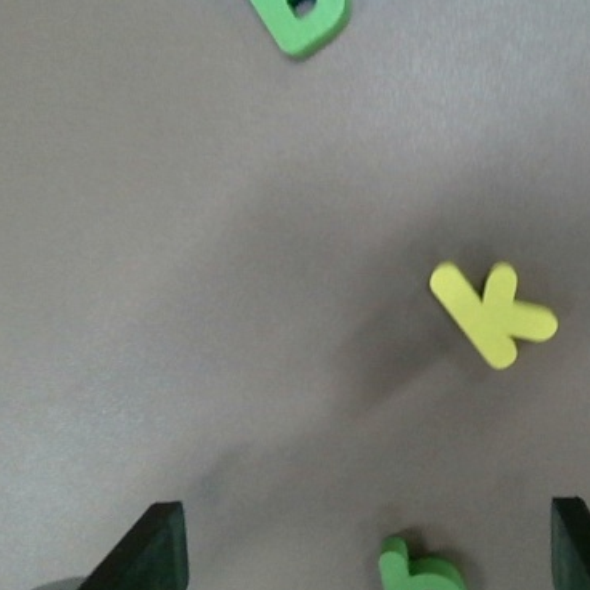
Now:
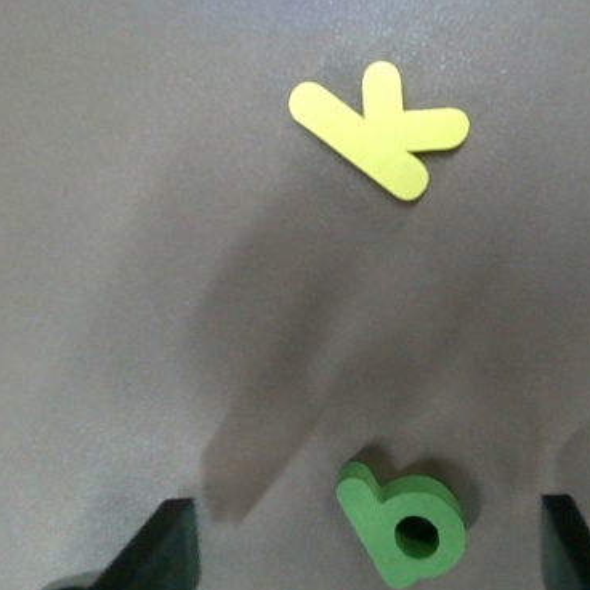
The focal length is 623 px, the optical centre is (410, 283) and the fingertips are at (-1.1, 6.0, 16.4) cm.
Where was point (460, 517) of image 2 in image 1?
out of view
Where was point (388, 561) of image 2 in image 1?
out of view
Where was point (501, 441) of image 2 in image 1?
[509, 542]
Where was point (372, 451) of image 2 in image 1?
[412, 533]
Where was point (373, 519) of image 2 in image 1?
[400, 587]
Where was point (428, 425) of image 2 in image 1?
[458, 521]
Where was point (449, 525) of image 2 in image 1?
out of view
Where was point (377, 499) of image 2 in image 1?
[407, 572]
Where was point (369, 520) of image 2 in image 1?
[396, 586]
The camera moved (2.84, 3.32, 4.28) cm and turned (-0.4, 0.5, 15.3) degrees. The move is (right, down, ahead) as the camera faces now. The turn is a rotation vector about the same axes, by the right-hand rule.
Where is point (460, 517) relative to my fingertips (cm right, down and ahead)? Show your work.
Same point in image 1: out of view, so can't triangulate
Depth by eye ~ 14.9 cm
Right of the camera = (x - centre x) * depth / focal length = (460 - 410) * 14.9 / 623 = 1.2 cm
Down from the camera = (y - centre y) * depth / focal length = (517 - 283) * 14.9 / 623 = 5.6 cm
Offset = (right, down, depth) - fingertips = (1.2, 5.6, 14.9) - (-1.1, 6.0, 16.4) = (2.3, -0.4, -1.5) cm
If I closed now, would that point be between the fingertips? maybe
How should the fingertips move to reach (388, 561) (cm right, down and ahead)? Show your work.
Same point in image 1: out of view, so can't triangulate
Depth by eye ~ 14.9 cm
Right of the camera = (x - centre x) * depth / focal length = (388 - 410) * 14.9 / 623 = -0.5 cm
Down from the camera = (y - centre y) * depth / focal length = (561 - 283) * 14.9 / 623 = 6.6 cm
Offset = (right, down, depth) - fingertips = (-0.5, 6.6, 14.9) - (-1.1, 6.0, 16.4) = (0.6, 0.6, -1.5) cm
If I closed now, would that point be between the fingertips? yes
